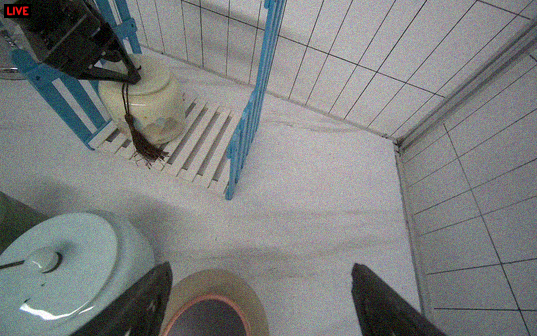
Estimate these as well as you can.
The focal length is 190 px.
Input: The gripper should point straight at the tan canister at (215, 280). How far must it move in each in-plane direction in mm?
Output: left: 48 millimetres, then down: 92 millimetres
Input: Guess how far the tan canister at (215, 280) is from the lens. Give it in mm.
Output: 191 millimetres
